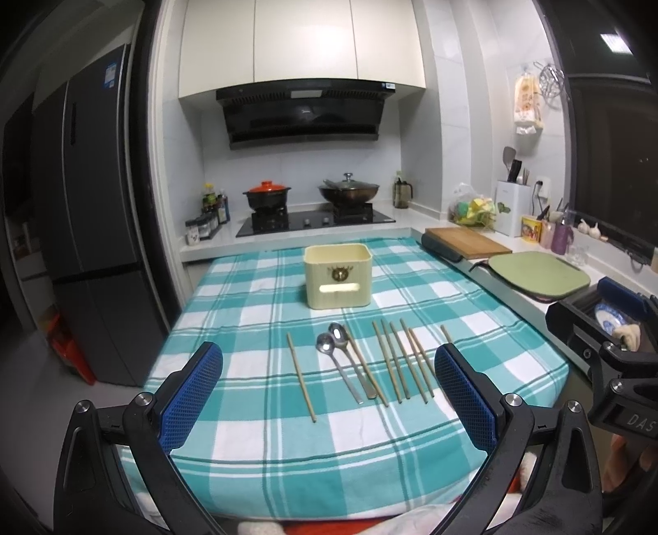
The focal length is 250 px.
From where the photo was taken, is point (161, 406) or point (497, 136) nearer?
point (161, 406)

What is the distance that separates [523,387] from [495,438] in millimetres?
420

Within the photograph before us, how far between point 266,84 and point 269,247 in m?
0.776

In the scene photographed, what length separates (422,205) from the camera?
4.410 feet

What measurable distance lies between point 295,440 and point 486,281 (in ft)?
2.043

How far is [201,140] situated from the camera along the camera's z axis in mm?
1241

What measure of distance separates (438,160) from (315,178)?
740mm

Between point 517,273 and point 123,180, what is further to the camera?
point 123,180

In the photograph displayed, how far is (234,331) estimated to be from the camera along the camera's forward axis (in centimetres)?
54.3

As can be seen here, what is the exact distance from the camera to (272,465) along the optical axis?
25.6 cm

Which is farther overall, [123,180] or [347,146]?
[347,146]

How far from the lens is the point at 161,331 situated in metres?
1.009

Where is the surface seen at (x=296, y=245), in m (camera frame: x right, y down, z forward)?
(-0.124, -0.108, 1.028)

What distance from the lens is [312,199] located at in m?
1.534

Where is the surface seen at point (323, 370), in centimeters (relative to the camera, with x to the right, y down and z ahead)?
(-0.5, 17.5, 43.0)

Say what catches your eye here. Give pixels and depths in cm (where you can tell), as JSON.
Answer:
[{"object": "fridge", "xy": [95, 214]}, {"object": "wok", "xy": [348, 191], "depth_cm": 115.0}, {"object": "cream utensil box", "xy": [338, 275], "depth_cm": 58.1}, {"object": "teal checked tablecloth", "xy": [255, 445], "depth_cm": 28.5}, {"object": "red-lidded pot", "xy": [267, 196], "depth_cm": 115.3}]

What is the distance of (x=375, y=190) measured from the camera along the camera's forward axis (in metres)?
1.218

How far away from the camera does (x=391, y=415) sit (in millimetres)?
328
